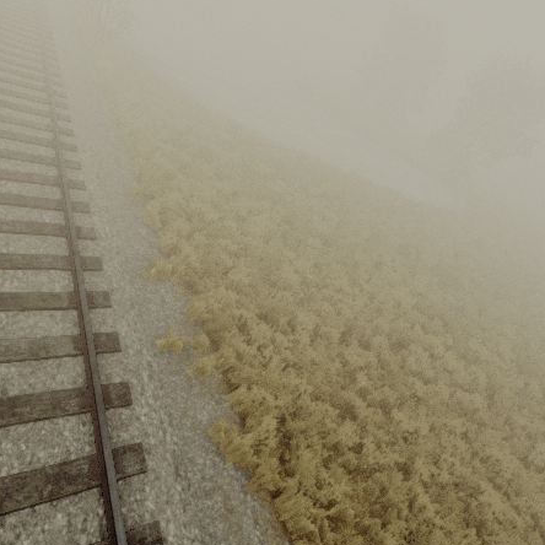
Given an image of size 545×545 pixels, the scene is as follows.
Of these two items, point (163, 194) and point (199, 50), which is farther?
point (199, 50)

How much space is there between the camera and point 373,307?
486 inches

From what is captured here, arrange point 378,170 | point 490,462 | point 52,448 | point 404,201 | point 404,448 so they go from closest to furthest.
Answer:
point 52,448
point 404,448
point 490,462
point 404,201
point 378,170

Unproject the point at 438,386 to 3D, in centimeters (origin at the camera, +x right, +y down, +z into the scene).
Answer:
(419, 281, 987)

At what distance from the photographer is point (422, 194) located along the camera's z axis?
92.5ft

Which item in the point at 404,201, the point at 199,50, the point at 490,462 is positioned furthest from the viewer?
the point at 199,50

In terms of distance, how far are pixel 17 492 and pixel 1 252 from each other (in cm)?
429

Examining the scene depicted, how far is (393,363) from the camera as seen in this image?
33.6 feet

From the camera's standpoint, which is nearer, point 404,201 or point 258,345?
point 258,345

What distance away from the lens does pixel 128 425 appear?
5784 millimetres

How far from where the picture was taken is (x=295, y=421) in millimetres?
7675

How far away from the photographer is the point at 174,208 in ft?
37.8

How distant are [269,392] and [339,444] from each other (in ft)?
6.22

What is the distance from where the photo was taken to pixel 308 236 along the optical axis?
1376cm

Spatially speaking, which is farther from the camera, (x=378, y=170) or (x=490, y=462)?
(x=378, y=170)

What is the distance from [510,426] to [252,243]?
28.4 feet

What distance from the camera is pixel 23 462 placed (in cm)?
496

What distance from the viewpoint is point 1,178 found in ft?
28.6

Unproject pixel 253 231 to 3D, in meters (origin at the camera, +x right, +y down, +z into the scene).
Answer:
(-0.56, -1.31, 12.07)

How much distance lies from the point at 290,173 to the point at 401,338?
9444mm

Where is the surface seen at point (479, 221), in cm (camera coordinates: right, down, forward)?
(1464, -366, 2685)

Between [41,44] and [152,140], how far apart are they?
23.9 ft
